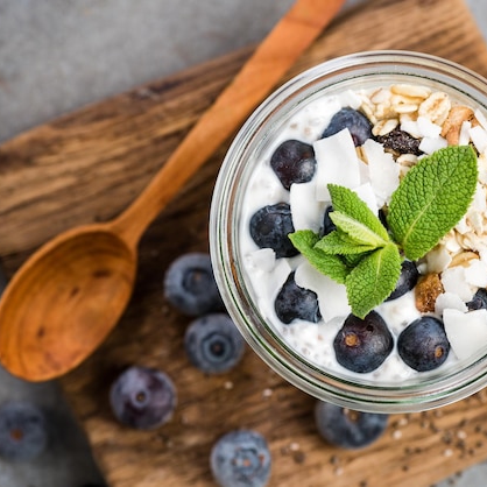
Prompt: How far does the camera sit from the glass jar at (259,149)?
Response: 33.3 cm.

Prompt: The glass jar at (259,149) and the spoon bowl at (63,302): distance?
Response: 9.3 cm.

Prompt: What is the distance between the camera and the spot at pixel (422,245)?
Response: 29.8 cm.

